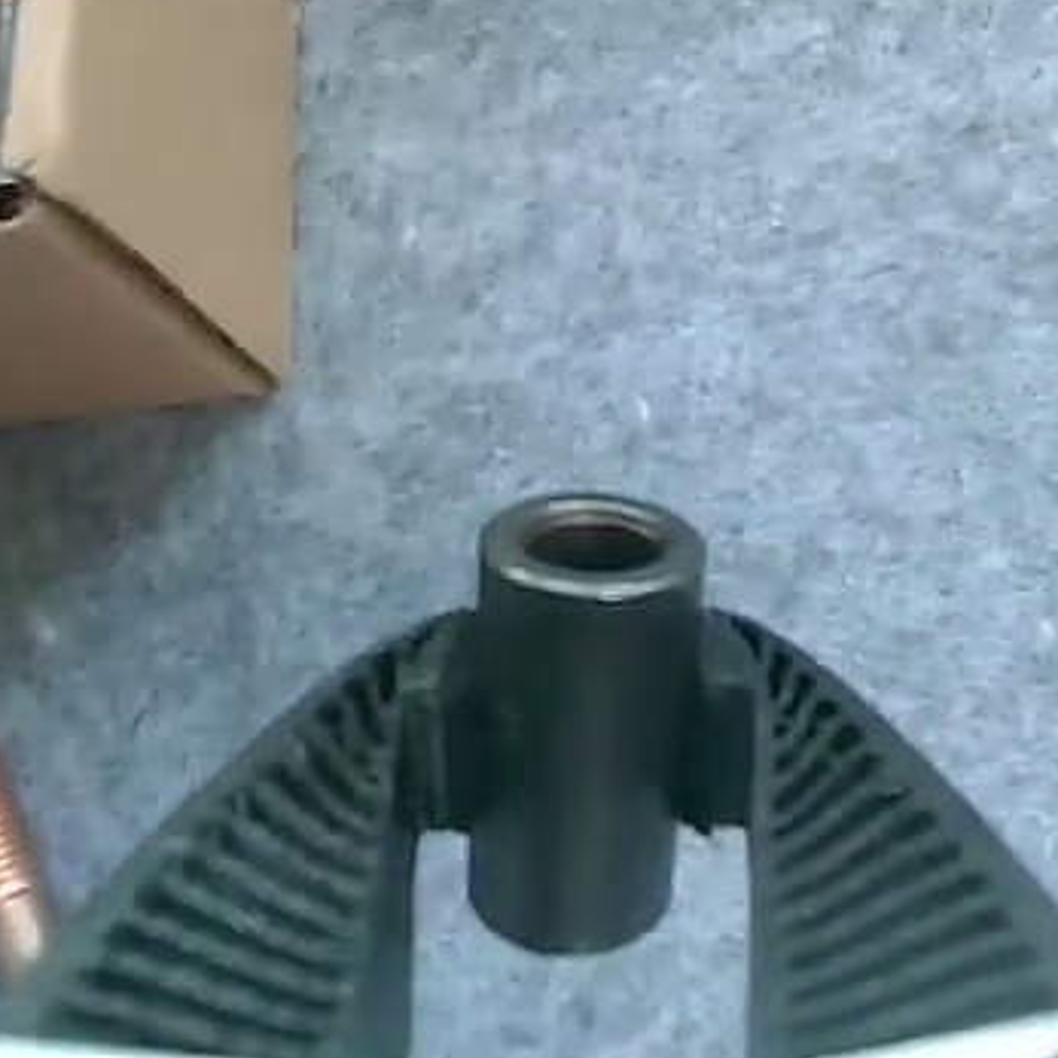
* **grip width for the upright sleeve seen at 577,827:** 0.021 m
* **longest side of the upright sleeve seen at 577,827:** 0.039 m
